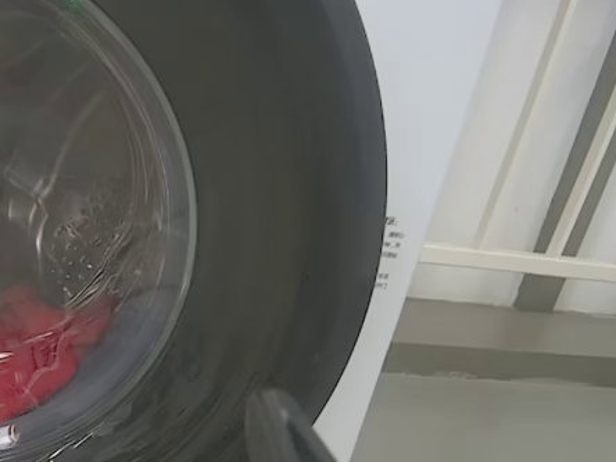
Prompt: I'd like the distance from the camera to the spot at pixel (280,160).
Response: The z-distance from the camera to the spot at pixel (280,160) is 36.0 centimeters.

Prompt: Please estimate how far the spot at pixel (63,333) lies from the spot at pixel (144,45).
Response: Taking depth into account, the spot at pixel (63,333) and the spot at pixel (144,45) are 22.4 centimeters apart.

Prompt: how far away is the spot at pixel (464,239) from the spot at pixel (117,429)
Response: The 3D distance between the spot at pixel (117,429) and the spot at pixel (464,239) comes to 143.1 centimeters.

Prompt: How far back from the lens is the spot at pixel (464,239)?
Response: Measured from the camera, the spot at pixel (464,239) is 174.3 centimeters away.

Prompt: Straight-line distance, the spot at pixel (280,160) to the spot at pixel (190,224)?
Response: The segment joining the spot at pixel (280,160) and the spot at pixel (190,224) has a length of 6.1 centimeters.

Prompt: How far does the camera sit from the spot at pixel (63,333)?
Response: From the viewpoint of this photo, the spot at pixel (63,333) is 46.0 centimeters away.

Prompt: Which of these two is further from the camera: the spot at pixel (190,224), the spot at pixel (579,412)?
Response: Comparing how far the spot at pixel (190,224) and the spot at pixel (579,412) are from the camera, the farther is the spot at pixel (579,412).

